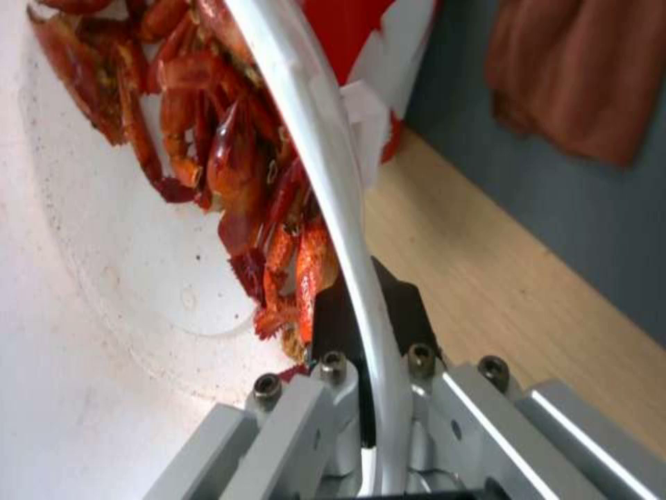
**What's the distance from my viewpoint to the point at 339,39?**
12.6 in.

**Out of the point at 465,189 and the point at 535,256, which one is the farther away?**
The point at 465,189.

**Find the depth of the point at 591,77.**
11.4 in.

**distance camera the point at 406,95**
18.8 in.

**I'm trying to tell which is farther from the camera, the point at 528,78 or the point at 420,186.**
The point at 420,186.

